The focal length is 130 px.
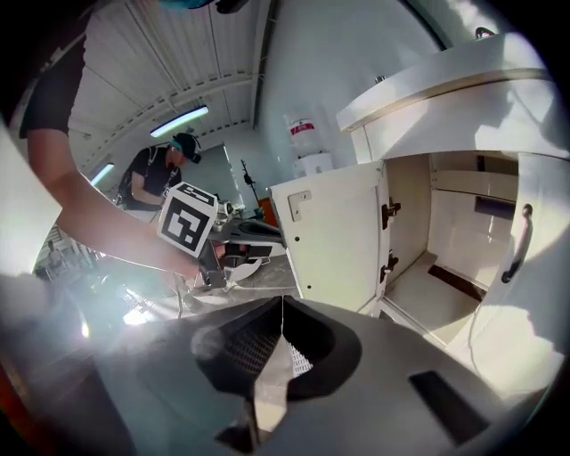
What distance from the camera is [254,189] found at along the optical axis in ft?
11.541

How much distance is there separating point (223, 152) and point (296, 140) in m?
3.185

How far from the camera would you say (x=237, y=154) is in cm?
328.6

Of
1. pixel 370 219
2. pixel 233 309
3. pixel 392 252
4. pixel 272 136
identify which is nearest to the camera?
pixel 233 309

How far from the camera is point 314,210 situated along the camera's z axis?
206 mm

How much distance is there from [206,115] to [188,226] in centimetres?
369.2

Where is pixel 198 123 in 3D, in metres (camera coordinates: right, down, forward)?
(-2.057, -2.514, 2.360)

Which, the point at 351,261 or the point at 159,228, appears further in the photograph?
the point at 351,261

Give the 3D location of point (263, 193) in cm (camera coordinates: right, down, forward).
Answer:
(-60.0, -97.6, 357.1)

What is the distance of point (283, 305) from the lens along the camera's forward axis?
0.100 metres

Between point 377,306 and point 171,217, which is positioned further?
point 377,306

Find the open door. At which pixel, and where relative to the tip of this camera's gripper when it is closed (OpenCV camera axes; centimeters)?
[335,236], offset (9.7, -4.0, 12.7)

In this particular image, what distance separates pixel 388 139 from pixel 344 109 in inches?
4.82

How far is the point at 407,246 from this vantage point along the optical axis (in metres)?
0.404

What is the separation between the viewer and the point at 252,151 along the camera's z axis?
330.0 cm

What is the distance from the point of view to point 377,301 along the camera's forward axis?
1.245 feet

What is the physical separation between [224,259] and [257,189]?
11.809 ft

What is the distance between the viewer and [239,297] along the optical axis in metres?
0.944
